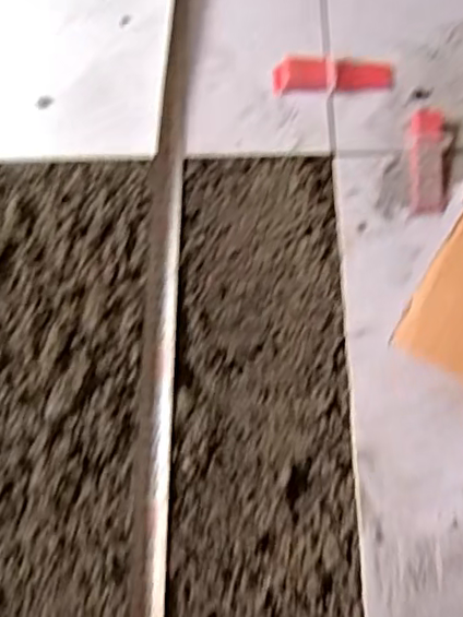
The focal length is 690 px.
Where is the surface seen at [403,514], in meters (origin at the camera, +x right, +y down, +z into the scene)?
(0.111, 0.133, 0.457)

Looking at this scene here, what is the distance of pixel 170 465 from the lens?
463 mm

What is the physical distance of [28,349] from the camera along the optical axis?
48.1cm

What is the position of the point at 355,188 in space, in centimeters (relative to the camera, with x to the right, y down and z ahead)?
(9.1, -8.8, 50.6)

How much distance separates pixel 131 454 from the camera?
46.2 cm

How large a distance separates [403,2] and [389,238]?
0.649 feet

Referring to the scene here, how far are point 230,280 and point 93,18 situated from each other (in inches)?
9.35

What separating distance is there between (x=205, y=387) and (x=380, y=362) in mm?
121

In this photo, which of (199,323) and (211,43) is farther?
(211,43)

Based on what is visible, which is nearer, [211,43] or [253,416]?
[253,416]

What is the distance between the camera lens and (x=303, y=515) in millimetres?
461

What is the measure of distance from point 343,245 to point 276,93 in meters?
0.130

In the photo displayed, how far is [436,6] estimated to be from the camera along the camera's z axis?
21.38 inches

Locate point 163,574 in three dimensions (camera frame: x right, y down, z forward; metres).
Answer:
(-0.044, 0.170, 0.450)

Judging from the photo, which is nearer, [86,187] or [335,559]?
[335,559]

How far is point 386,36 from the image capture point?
1.748 feet

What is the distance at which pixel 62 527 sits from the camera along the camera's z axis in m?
0.452

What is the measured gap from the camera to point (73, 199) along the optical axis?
503mm

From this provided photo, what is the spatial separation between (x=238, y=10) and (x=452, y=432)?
0.360 meters

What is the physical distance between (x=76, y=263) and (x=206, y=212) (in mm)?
101

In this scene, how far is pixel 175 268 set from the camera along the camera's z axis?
490 millimetres
